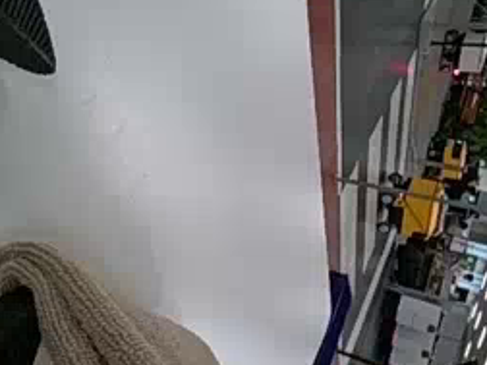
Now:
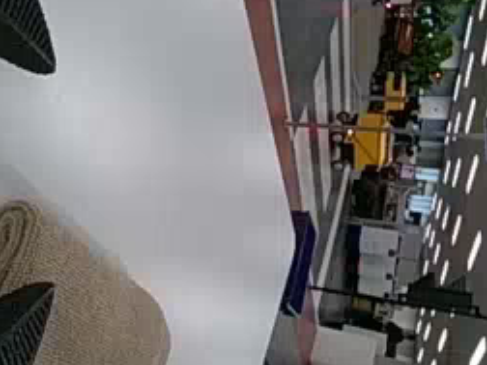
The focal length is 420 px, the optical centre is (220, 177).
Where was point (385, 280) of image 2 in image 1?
[421, 358]
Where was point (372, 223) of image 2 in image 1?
[413, 293]
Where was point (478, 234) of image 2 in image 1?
out of view
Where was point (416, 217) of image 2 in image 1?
[462, 293]
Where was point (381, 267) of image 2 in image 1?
[418, 343]
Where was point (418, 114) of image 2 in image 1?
[476, 186]
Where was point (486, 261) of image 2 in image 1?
out of view
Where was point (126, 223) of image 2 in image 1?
[152, 298]
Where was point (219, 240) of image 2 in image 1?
[250, 316]
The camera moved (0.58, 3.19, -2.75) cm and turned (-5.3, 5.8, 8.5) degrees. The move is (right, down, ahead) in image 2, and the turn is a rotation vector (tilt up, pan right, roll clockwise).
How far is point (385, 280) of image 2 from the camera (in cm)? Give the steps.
Same point in image 1: (421, 358)
Lens distortion: small
Corrected for the turn = (421, 358) rotated by (5.3, -5.8, -8.5) degrees = (386, 281)
Parallax in x = 386 - 385 = 1 px, too small to triangulate
Depth ≈ 803.9 cm
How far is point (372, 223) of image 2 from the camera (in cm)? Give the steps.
Same point in image 1: (413, 293)
Lens distortion: small
Corrected for the turn = (413, 293) rotated by (5.3, -5.8, -8.5) degrees = (372, 224)
Parallax in y = 224 - 223 = 1 px, too small to triangulate
Depth ≈ 813.2 cm
